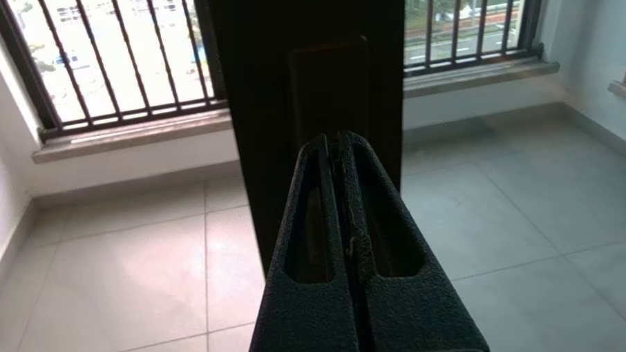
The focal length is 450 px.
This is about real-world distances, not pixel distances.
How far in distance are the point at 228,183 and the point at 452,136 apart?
3.319ft

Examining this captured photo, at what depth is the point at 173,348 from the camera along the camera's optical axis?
51.67 inches

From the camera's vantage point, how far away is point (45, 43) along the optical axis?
1757mm

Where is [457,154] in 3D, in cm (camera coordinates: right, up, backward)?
(61.1, 9.3, -190.3)

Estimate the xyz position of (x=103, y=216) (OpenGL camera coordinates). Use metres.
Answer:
(-0.859, -0.165, -1.788)

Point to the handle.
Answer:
(328, 81)

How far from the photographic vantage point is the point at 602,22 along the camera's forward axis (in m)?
1.907

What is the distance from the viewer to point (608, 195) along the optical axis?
167.4cm

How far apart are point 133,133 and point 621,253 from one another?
6.137ft

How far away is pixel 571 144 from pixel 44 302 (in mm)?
2146

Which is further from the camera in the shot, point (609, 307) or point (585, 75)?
point (585, 75)

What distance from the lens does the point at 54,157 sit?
1794mm

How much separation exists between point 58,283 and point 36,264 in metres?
0.143

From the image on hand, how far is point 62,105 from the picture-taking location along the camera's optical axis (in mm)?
1902

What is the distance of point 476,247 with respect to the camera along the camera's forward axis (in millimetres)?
1527

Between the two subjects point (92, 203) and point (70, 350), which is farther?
point (92, 203)

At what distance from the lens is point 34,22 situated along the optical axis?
5.600 ft
